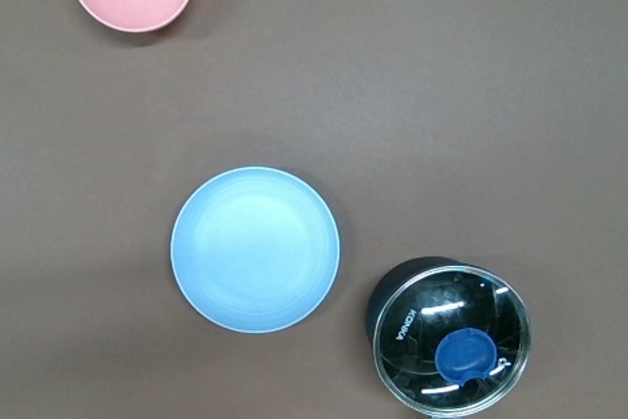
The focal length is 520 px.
Operator: Looking at the blue plate, how wide is it?
Robot: 199mm
Operator: I'd like the distance from the camera to the blue plate.
Robot: 636mm
